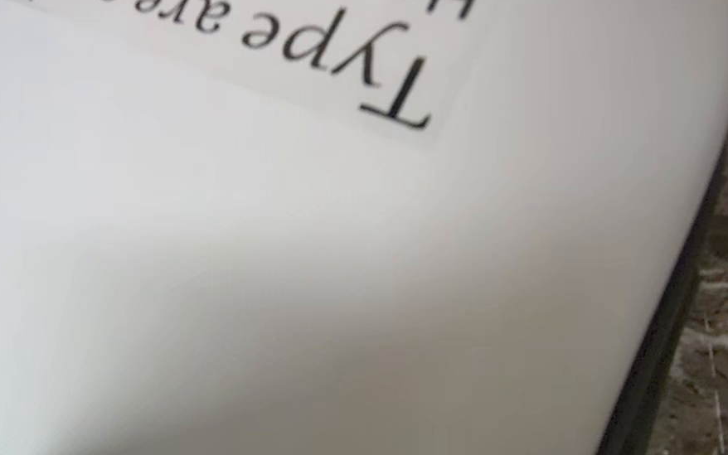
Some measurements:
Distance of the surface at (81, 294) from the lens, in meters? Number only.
0.096
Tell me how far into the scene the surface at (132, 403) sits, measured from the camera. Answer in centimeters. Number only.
9.0
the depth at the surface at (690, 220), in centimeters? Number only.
8.7
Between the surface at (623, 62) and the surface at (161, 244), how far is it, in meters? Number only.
0.075
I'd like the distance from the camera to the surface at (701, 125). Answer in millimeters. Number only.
84
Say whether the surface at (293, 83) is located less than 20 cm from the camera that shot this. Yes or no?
yes
